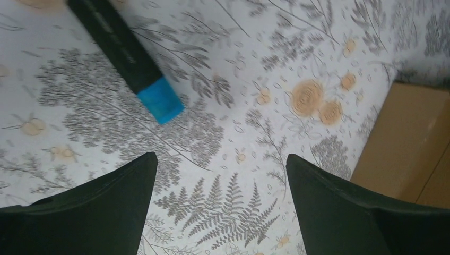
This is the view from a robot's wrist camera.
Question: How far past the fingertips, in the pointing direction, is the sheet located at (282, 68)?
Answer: 10.7 cm

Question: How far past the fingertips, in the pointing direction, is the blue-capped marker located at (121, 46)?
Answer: 6.6 cm

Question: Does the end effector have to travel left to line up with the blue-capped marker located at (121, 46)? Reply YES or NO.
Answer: YES

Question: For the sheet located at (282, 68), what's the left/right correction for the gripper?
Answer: Right by 5.6 cm

